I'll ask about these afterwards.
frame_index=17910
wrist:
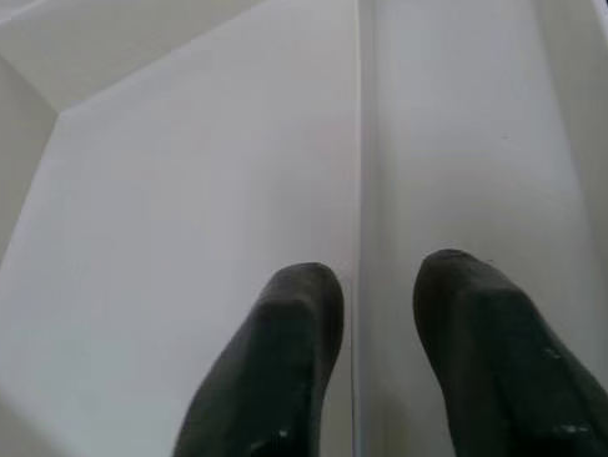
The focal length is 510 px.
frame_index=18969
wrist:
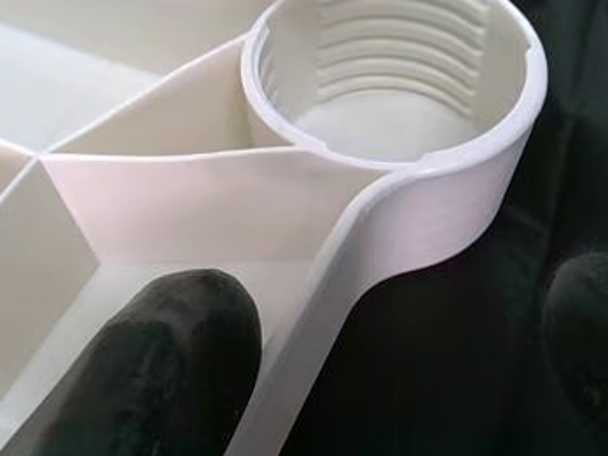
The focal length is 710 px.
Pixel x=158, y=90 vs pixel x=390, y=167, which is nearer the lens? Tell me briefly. pixel x=390, y=167
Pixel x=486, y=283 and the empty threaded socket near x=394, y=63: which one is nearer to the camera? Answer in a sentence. Pixel x=486, y=283 is closer.
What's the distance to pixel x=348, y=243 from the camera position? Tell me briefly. Depth: 0.121 m.
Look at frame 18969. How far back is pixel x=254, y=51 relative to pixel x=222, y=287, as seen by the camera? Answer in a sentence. That's about 0.057 m.
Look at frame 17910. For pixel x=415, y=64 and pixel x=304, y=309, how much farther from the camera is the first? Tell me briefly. About 0.086 m further away.
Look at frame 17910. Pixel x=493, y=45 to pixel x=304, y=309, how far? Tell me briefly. Straight line: 0.123 m.
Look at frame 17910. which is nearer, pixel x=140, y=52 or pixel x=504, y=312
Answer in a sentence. I'd say pixel x=504, y=312.
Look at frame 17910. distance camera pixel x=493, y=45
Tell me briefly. Roughly 0.158 m from the viewpoint.
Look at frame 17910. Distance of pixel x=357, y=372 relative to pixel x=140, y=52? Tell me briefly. ~0.188 m
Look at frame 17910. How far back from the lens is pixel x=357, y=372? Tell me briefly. About 0.092 m from the camera.
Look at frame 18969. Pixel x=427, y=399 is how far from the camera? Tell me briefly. Roughly 0.133 m from the viewpoint.
